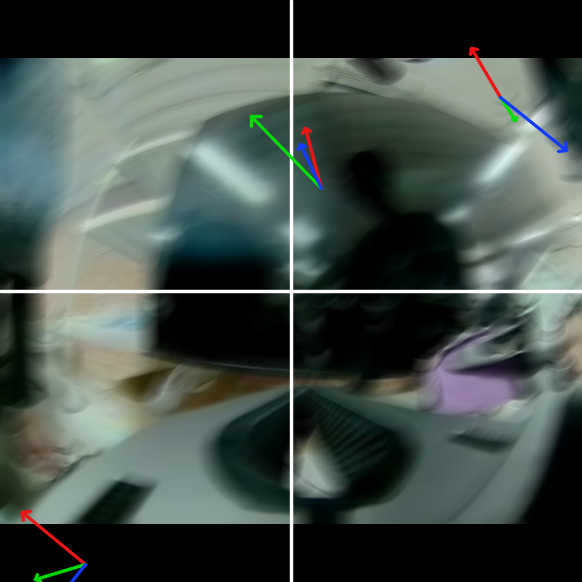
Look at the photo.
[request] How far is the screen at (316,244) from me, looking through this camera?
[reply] 25.6 centimetres.
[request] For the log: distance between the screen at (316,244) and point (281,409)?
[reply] 23.0 centimetres.
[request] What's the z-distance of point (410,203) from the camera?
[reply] 22.3 centimetres.
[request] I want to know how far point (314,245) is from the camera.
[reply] 25.7 centimetres.
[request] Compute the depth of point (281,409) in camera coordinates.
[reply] 7.8 centimetres.
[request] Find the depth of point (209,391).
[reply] 53.3 centimetres.
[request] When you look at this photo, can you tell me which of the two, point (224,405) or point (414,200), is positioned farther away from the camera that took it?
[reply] Point (414,200).
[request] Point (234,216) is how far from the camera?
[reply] 31.3 centimetres.
